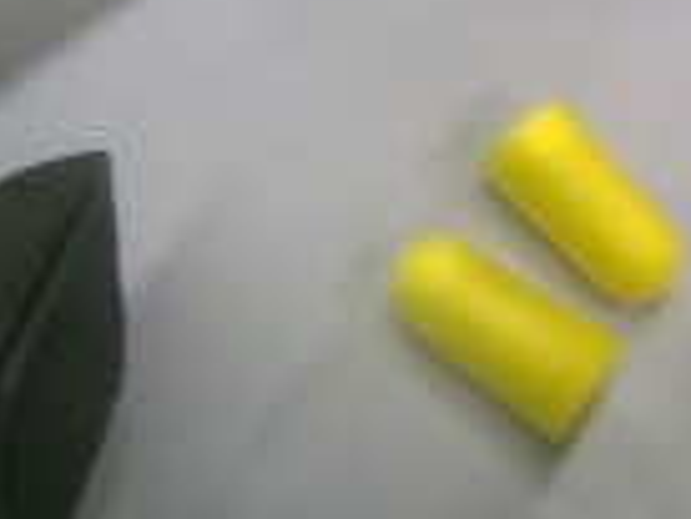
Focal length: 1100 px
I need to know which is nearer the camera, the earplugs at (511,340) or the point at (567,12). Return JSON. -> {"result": "earplugs at (511,340)"}
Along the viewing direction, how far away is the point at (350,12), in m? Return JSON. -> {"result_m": 0.141}
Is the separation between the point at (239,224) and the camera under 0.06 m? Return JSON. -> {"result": false}
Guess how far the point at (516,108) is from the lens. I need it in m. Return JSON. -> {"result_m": 0.140}
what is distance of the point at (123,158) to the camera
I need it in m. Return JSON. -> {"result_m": 0.126}
